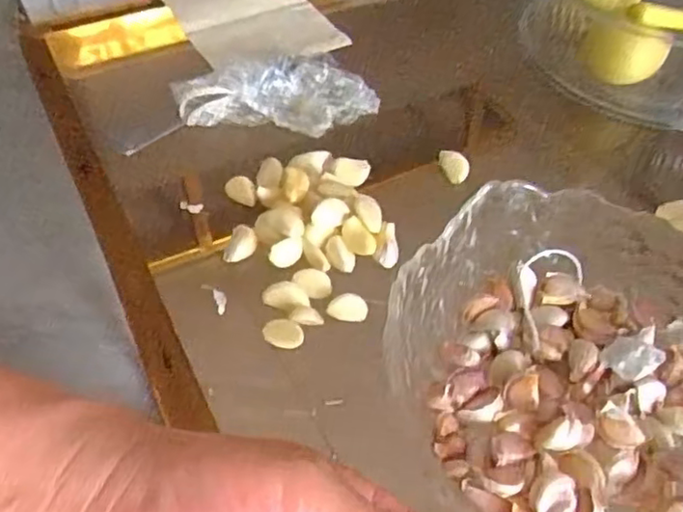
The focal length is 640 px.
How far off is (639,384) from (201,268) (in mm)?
699

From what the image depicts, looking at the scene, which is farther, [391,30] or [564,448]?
[391,30]

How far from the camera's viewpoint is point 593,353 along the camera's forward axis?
1.093ft

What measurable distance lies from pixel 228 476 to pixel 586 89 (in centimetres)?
46.2

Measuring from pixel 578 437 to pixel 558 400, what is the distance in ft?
0.073

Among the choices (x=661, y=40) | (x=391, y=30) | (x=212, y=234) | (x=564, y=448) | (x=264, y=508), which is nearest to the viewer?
(x=264, y=508)

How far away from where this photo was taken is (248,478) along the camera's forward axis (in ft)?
0.645

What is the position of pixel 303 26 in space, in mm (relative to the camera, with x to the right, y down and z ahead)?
(-36, -215, 604)

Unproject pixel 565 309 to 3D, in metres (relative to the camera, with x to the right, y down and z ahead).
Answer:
(0.125, 0.030, 0.358)

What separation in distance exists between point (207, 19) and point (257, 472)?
507mm

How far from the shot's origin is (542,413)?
32.6cm

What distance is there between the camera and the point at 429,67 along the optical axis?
0.819 meters

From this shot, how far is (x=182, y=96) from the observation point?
499mm

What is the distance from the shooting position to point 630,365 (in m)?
0.325

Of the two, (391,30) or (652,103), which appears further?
(391,30)

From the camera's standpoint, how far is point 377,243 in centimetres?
40.2

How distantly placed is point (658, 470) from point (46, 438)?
0.888ft

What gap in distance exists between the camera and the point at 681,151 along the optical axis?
52.8 centimetres

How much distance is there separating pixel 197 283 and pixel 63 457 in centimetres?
74.2

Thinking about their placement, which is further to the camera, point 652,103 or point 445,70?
point 445,70

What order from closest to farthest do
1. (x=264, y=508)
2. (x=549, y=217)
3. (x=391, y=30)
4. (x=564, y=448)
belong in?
(x=264, y=508), (x=564, y=448), (x=549, y=217), (x=391, y=30)

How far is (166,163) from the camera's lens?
83.1 cm

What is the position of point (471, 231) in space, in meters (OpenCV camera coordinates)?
(0.071, -0.013, 0.350)
